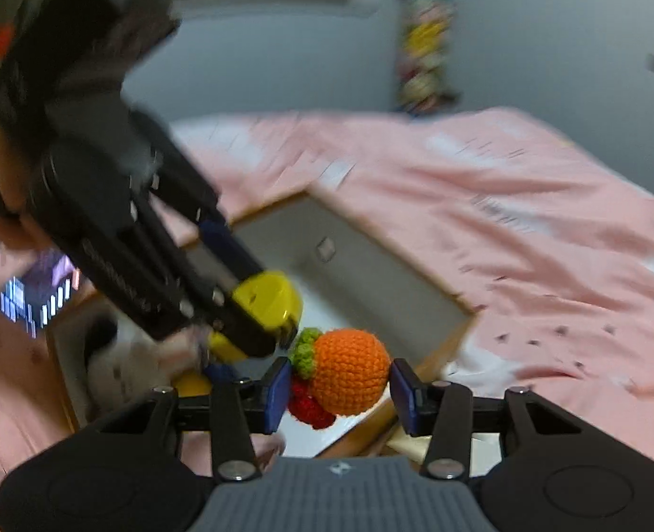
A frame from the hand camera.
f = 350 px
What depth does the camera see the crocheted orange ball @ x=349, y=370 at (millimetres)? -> 125 millimetres
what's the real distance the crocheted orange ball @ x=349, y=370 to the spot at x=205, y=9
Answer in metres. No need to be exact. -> 1.53 metres
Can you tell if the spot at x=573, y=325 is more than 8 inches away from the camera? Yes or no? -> Yes
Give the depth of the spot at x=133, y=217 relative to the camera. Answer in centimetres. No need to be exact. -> 13 centimetres
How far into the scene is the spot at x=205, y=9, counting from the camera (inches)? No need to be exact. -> 43 inches
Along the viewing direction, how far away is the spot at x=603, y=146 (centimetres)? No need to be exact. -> 131 centimetres
